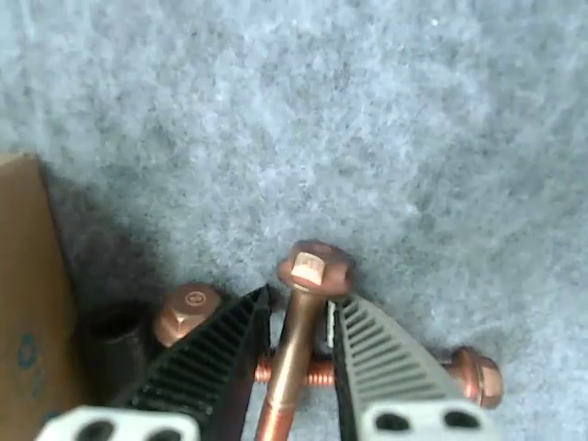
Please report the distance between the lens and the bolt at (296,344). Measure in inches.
roughly 4.3 inches
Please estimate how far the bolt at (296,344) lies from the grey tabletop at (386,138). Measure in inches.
roughly 2.3 inches
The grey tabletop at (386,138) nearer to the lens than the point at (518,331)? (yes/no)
yes
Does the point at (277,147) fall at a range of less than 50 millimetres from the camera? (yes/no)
no
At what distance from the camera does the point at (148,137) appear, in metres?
roughly 0.100 metres
